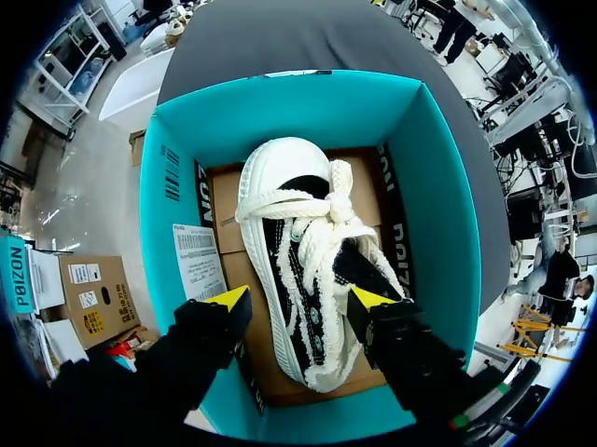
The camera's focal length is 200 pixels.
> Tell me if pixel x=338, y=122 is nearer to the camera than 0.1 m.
no
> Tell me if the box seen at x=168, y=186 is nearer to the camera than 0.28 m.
yes
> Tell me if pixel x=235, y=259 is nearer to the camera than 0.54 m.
yes
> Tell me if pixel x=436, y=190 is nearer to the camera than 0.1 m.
no
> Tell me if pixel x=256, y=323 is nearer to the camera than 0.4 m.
yes
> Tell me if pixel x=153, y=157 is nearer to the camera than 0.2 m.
yes
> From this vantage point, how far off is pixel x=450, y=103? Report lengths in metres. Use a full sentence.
The range from the camera to pixel x=450, y=103 is 0.29 m.
